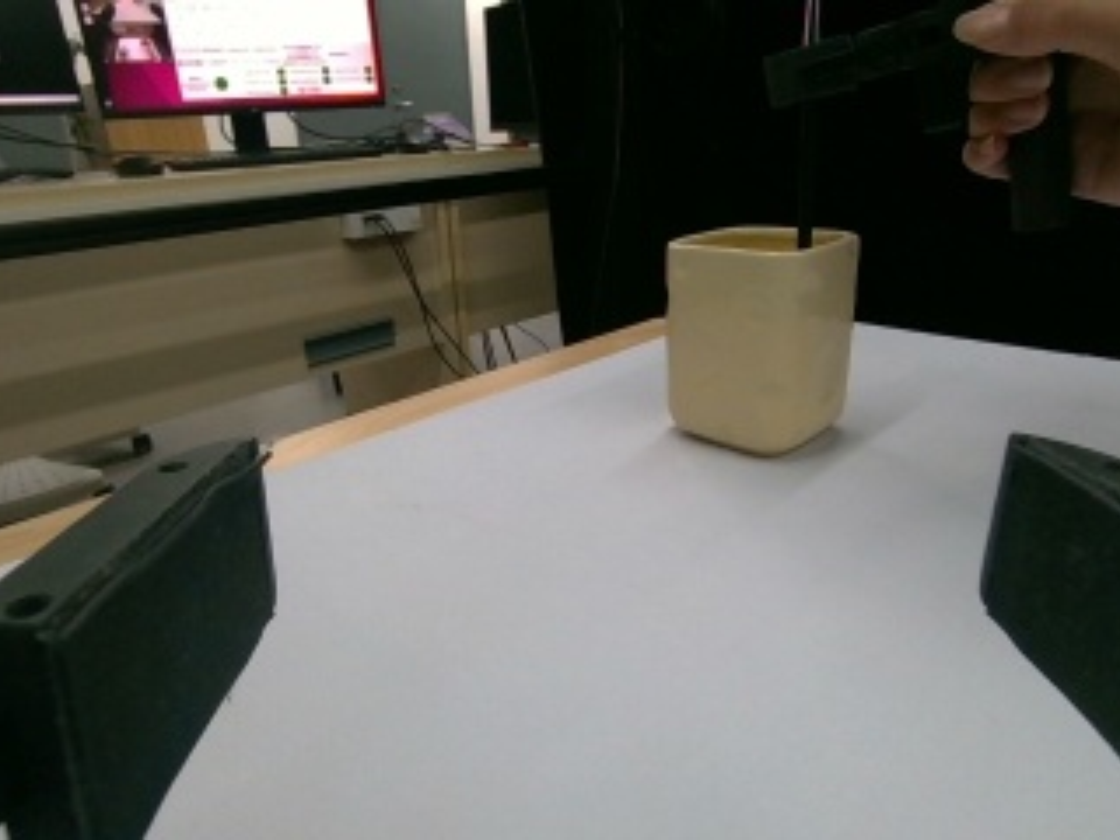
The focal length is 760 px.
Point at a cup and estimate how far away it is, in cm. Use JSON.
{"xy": [761, 295], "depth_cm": 37.2}
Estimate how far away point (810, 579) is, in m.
0.300
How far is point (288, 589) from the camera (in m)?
0.314
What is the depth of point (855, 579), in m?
0.298
